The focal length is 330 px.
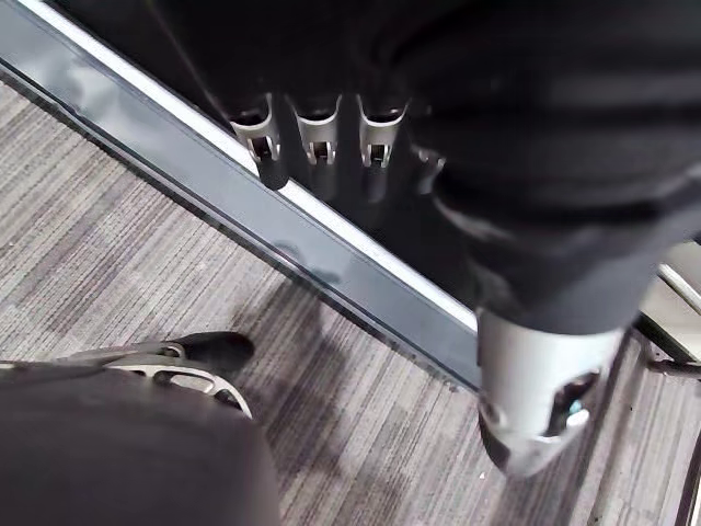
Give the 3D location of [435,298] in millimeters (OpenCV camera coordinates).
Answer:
(111, 38, 487)

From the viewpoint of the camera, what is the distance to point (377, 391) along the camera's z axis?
1.884 feet

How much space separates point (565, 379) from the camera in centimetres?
8.3

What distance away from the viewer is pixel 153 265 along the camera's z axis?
0.526 metres

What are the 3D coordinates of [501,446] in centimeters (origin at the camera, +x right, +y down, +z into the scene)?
(4.5, 5.5, 10.6)

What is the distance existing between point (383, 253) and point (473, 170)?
41.0 cm

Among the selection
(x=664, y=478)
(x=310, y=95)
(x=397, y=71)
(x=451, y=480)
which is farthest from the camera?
(x=664, y=478)

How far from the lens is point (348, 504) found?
0.533 meters

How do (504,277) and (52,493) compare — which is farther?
(52,493)

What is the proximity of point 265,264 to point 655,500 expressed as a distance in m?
0.922

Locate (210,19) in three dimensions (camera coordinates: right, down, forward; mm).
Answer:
(-32, -55, 72)

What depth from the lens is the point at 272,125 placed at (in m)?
0.133

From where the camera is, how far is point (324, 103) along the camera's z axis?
0.114 meters

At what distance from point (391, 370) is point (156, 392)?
0.442 metres

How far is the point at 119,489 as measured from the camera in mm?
111

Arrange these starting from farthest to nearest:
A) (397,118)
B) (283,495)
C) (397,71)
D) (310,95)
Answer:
(283,495), (397,118), (310,95), (397,71)

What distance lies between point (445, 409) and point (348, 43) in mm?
625

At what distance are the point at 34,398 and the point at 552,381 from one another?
20.5 centimetres

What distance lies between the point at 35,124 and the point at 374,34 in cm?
71.1

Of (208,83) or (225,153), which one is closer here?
(208,83)

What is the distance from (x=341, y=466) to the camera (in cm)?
54.0

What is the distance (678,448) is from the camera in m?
0.718

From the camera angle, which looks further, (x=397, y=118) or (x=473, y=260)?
(x=397, y=118)
